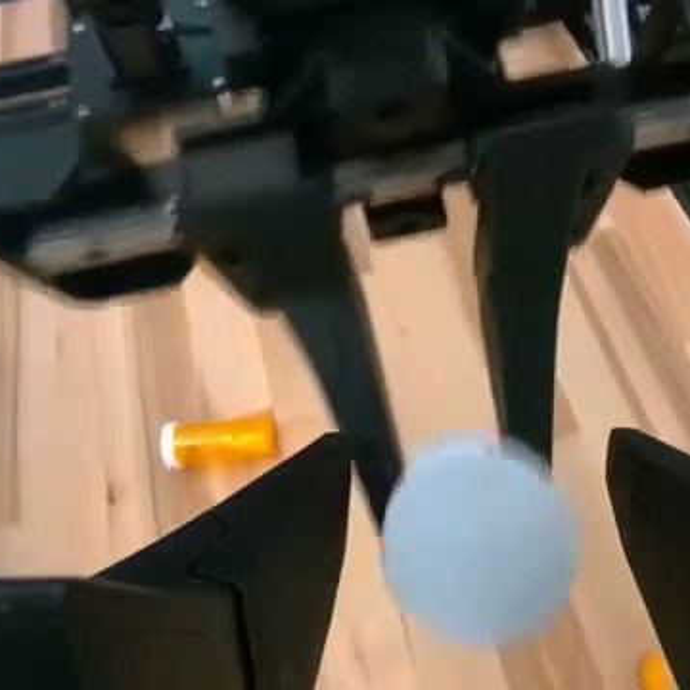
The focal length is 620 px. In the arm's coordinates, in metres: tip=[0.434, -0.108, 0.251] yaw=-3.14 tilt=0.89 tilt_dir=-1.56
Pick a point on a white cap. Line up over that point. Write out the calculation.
White cap: at (171, 428)
Where the gripper would land: (451, 634)
Gap right in the picture ≈ -0.160 m
Gap up in the picture ≈ 0.105 m
Picture right, in the arm's axes = (cos(yaw), sin(yaw)) = (cos(-3.14), sin(-3.14)) = (-1.000, -0.002)
Picture up, in the arm's axes = (-sin(yaw), cos(yaw)) = (0.002, -1.000)
Move = gap right · picture right + gap up · picture up = -0.160 · (-1.000, -0.002) + 0.105 · (0.002, -1.000) = (0.160, -0.105) m
Target = tip + move = (0.434, -0.108) + (0.160, -0.105) = (0.594, -0.213) m
Length of the move = √(0.160² + (-0.105)²) = 0.191 m
Lined up before moving (within 0.02 m)? 0.191 ≥ 0.02, so no
